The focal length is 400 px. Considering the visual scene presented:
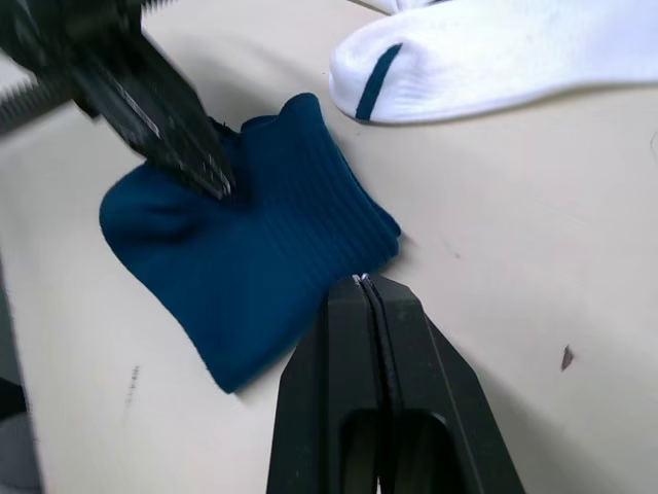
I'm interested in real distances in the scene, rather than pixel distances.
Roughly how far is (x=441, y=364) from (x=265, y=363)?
0.085 metres

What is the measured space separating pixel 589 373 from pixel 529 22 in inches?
6.13

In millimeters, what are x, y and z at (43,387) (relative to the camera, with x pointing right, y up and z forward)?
(-121, -60, 168)

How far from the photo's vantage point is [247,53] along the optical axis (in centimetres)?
25.3

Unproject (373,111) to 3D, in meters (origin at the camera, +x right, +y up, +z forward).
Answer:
(0.021, 0.063, 0.190)

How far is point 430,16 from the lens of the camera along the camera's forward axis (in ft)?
0.681

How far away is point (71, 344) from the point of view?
0.576 ft

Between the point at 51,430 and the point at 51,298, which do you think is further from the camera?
the point at 51,298

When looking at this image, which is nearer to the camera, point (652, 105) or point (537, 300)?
point (537, 300)

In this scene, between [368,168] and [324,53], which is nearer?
[368,168]

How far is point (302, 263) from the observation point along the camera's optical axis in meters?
0.144

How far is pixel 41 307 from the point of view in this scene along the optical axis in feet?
0.634

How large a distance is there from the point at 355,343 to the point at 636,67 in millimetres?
176

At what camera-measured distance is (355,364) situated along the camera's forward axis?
63 mm

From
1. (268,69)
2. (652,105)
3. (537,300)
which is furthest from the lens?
(268,69)

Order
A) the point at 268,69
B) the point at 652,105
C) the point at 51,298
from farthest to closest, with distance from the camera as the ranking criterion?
the point at 268,69, the point at 51,298, the point at 652,105

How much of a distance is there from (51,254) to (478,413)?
8.94 inches

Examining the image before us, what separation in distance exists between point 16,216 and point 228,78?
151 millimetres

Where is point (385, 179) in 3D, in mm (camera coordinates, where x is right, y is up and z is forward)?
(24, 27, 170)

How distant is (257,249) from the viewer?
0.507ft

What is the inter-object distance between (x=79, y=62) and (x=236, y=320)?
0.109 meters

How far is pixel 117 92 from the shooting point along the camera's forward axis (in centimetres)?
14.4

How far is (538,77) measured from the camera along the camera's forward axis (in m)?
0.169
